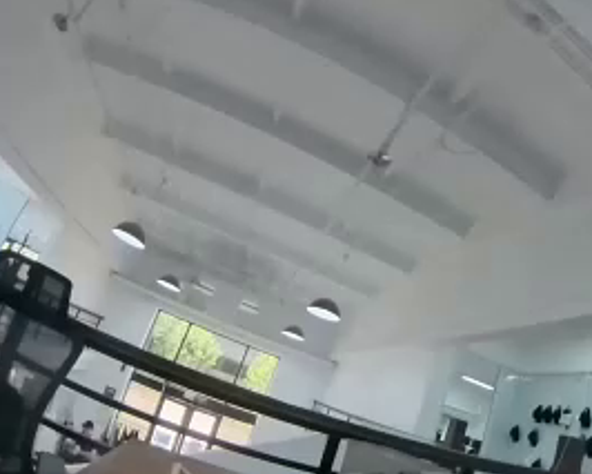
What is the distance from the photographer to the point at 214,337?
7.333 meters

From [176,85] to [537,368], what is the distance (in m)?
5.993

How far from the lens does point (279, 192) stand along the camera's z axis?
5321 mm

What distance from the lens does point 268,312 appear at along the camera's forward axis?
739.1 centimetres

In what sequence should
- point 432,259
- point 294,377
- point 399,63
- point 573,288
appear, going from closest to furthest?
point 573,288
point 399,63
point 432,259
point 294,377

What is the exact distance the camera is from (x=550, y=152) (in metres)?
2.480

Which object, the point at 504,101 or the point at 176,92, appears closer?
the point at 504,101

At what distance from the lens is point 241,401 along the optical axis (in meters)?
1.311

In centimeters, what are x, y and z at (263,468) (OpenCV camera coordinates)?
(-33.3, 173.7, 221.8)

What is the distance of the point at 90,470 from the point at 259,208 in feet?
16.665

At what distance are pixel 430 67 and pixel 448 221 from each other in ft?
6.804

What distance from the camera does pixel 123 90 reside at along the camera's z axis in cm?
451.9

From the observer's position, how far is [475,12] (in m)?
1.970

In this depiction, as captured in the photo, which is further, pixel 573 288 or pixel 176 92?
pixel 176 92

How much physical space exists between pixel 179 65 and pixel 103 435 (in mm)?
7779

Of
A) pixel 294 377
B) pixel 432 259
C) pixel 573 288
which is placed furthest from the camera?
pixel 294 377

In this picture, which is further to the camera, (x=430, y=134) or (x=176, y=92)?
(x=176, y=92)

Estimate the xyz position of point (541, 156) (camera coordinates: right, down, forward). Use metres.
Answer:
(2.193, -0.855, 2.580)

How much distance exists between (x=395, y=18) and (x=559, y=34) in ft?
3.960

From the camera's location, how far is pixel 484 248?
11.668 ft

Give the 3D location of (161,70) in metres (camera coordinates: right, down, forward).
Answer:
(-1.649, -2.008, 4.003)

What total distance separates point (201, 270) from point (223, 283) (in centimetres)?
58.6

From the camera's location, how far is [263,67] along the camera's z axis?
3437 millimetres
